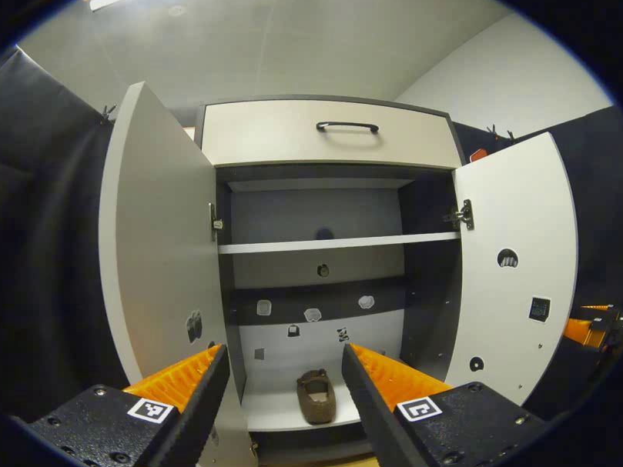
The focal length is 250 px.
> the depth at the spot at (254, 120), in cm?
About 43cm from the camera.
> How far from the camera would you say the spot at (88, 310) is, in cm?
Depth: 48cm.
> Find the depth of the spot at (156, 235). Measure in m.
That's 0.20m.
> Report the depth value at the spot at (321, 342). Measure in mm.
Depth: 769mm.
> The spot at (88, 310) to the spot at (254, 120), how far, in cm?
They're about 76cm apart.
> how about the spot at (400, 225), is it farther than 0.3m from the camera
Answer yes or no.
yes
